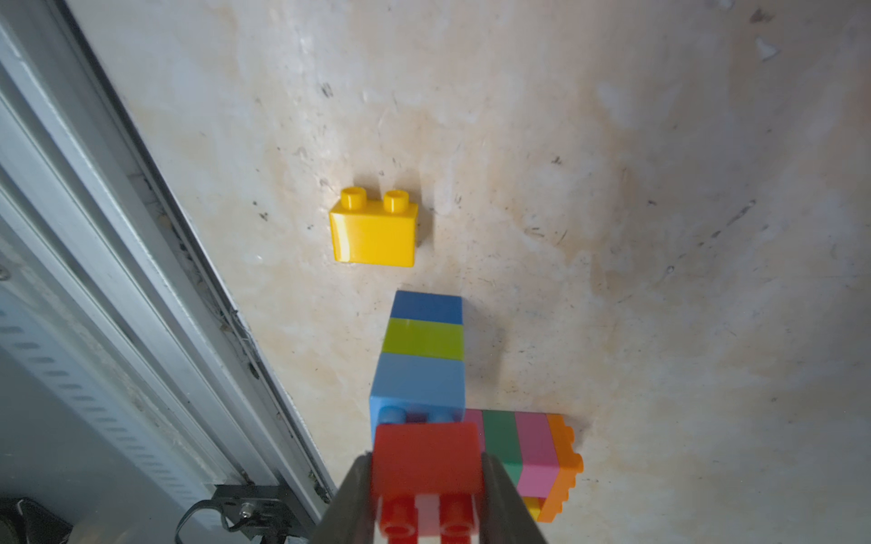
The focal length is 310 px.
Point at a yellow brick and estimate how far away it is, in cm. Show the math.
Position in the image: (373, 227)
Opposite edges: (330, 223), (415, 229)
Size in pixels = √((415 − 330)² + (229 − 223)²) = 85 px
Actual size ≈ 3.2 cm
Depth = focal length × actual size ÷ size in pixels = 310 × 3.2 ÷ 85 = 11.7 cm
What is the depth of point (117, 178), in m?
0.13
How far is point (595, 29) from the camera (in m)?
0.09
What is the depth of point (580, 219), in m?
0.12
